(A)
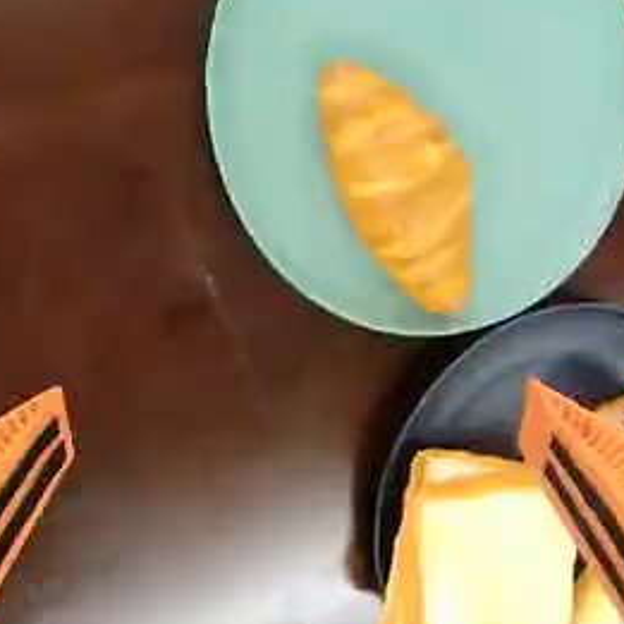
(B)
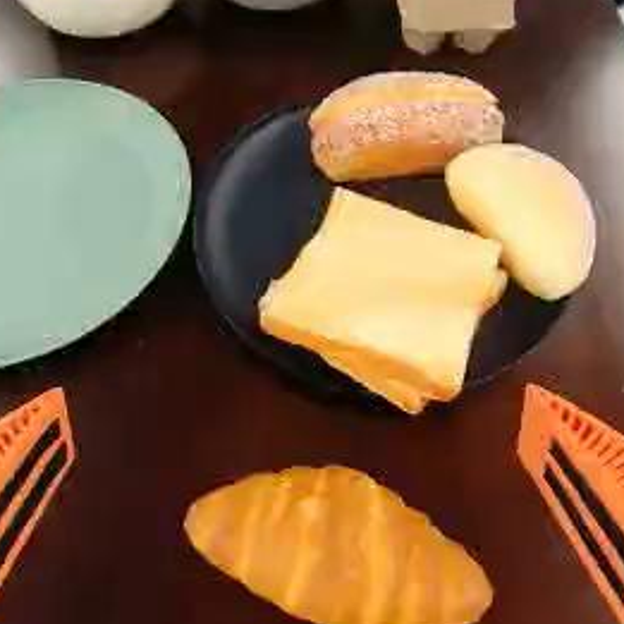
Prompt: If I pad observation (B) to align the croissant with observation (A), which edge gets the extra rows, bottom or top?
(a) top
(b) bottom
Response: b

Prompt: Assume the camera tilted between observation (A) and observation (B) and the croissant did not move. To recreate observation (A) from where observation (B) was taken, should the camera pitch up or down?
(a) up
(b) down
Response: b

